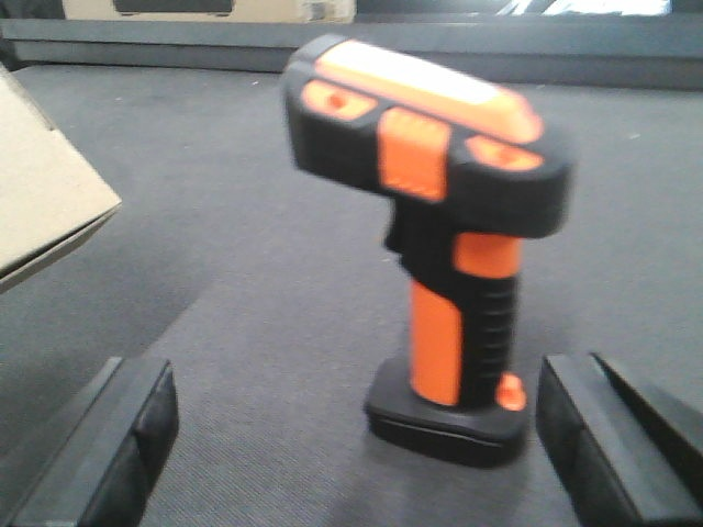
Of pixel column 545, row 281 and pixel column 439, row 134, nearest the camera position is pixel column 439, row 134.
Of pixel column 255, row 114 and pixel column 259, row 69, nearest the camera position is pixel column 255, row 114.
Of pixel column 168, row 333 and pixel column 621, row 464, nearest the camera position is pixel column 621, row 464.
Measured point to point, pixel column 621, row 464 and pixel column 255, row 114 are 720mm apart.
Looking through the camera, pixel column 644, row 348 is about 331mm away.
